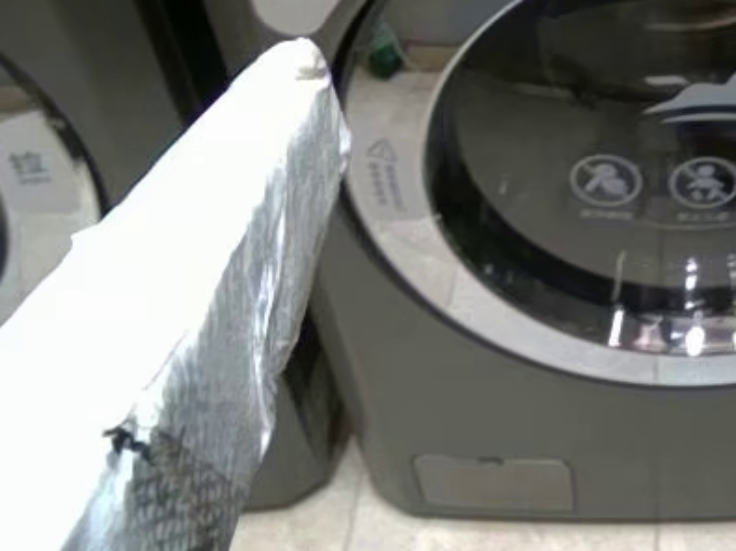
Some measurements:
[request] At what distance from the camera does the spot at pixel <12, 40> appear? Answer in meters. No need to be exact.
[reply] 0.88
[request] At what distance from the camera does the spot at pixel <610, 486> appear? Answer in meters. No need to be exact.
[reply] 1.23
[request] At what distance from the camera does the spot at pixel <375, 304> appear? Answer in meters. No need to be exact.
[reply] 1.05
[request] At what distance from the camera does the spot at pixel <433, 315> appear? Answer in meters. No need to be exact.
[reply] 1.04
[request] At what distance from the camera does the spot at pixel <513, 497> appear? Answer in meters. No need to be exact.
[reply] 1.28
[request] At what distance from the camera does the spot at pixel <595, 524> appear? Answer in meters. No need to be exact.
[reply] 1.30
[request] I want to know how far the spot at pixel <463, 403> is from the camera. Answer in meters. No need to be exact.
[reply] 1.15
